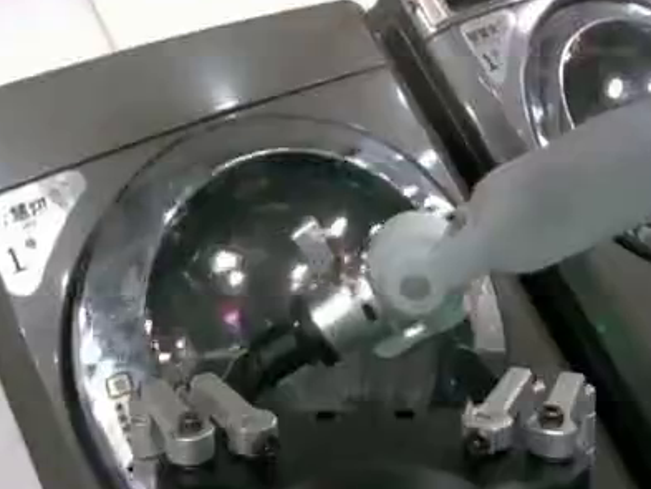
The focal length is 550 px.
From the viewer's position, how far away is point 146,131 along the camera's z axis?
726mm

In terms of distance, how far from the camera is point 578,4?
1063 mm

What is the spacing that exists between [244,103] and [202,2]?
127.2 centimetres

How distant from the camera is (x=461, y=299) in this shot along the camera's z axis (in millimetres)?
500

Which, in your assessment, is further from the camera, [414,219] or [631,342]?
[631,342]

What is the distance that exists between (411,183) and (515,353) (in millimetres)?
294

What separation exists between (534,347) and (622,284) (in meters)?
0.200

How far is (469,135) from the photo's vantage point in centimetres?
92.5

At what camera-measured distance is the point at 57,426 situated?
0.590m

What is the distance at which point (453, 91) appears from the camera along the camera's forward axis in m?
0.922

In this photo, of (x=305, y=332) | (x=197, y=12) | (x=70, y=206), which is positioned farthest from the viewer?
(x=197, y=12)

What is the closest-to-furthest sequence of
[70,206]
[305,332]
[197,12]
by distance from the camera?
[305,332] → [70,206] → [197,12]

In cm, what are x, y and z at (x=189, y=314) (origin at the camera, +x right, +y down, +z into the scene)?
(-16.1, 8.2, 65.1)

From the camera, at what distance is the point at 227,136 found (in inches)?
26.88

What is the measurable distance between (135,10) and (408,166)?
140.6cm

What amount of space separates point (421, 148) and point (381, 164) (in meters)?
0.133

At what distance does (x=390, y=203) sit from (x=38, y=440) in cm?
50.4

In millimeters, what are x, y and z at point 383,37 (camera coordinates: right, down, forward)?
(107, -382, 997)

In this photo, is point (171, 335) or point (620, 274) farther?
point (620, 274)

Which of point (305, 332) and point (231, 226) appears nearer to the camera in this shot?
point (305, 332)

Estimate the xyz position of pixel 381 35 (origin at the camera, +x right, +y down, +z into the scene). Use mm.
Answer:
(105, -387, 1000)

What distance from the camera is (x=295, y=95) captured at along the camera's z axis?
825mm

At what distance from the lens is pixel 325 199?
744 mm
